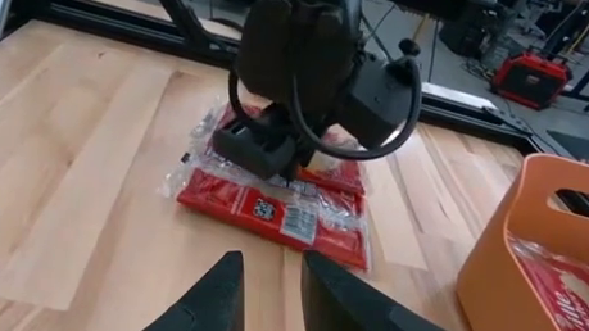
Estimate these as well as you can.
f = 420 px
- My fingers vs the barcode located at (x=298, y=229): how far apart, left to right?
- Roughly 1.4 inches to the right for the barcode located at (x=298, y=229).
- remaining fingertip advance to the basket located at (x=512, y=322)?
- Still 4.9 inches.
- In the wrist view, how should the gripper be shifted to sit in line with the basket located at (x=512, y=322)?
- 6.5 inches to the right and 4.5 inches down, roughly.
- From the fingertips, how far forward (along the gripper axis) is the barcode located at (x=298, y=229)?
- It's 8.4 inches.
